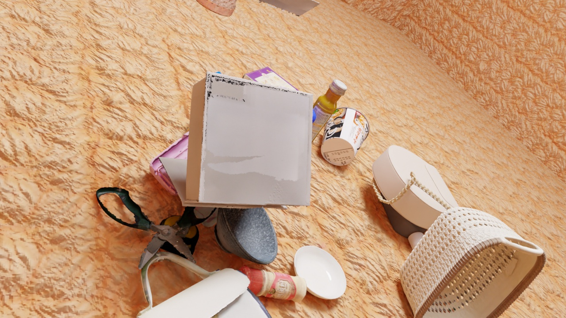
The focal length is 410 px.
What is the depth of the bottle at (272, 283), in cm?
62.0
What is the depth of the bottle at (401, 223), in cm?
97.9
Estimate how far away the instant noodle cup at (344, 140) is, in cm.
105.7
